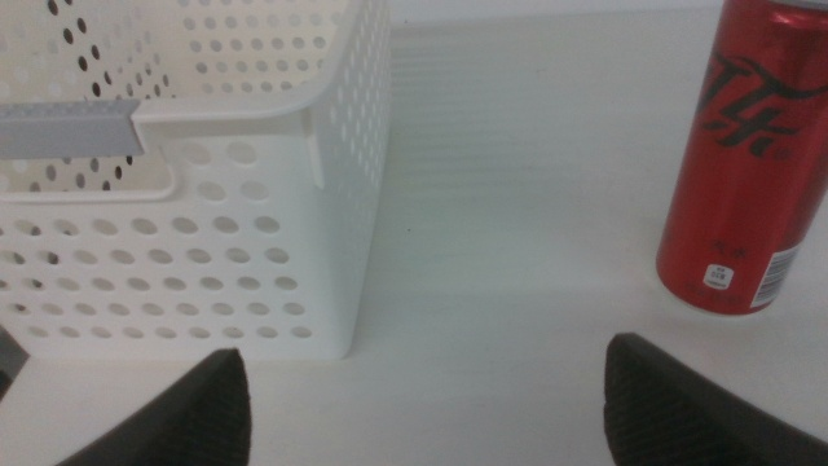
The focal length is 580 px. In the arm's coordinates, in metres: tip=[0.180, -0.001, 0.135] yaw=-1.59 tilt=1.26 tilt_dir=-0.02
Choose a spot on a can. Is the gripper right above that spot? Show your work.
Can: pixel (748, 154)
Where the gripper would land: below the image
Error right in the image ≈ 0.121 m
Error up in the image ≈ 0.113 m
Image right, in the arm's axes = (cos(yaw), sin(yaw)) = (cos(-1.59), sin(-1.59)) = (-0.019, -1.000)
Image up, in the arm's axes = (-sin(yaw), cos(yaw)) = (1.000, -0.019)
Move = error right × image right + error up × image up = 0.121 × (-0.019, -1.000) + 0.113 × (1.000, -0.019) = (0.111, -0.123) m
New position = tip + move = (0.180, -0.001) + (0.111, -0.123) = (0.291, -0.124) m
Length of the move = √(0.111² + (-0.123)²) = 0.166 m
Lined up (within 0.02 m)? 0.166 ≥ 0.02, so no
